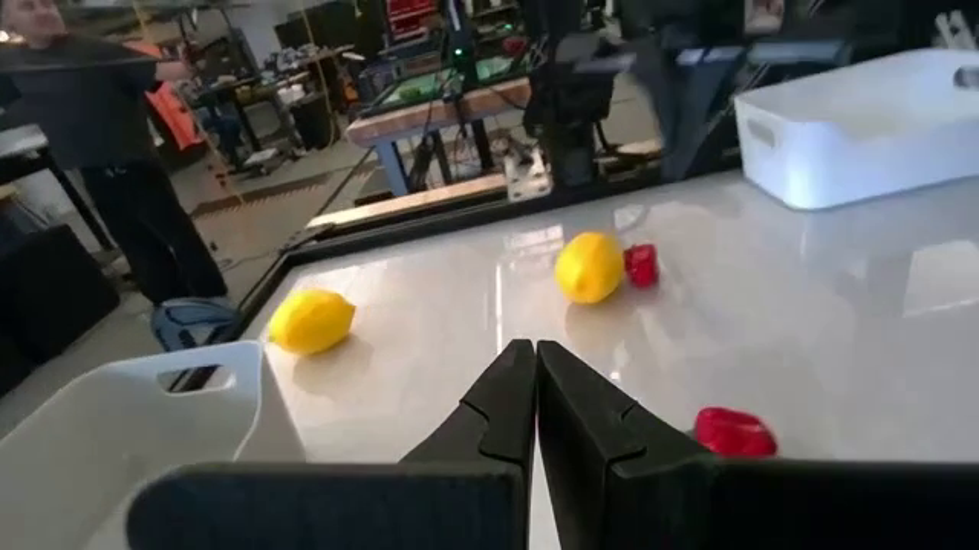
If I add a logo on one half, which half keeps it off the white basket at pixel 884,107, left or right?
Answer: Left.
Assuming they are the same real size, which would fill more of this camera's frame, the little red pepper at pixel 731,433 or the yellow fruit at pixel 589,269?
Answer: The little red pepper.
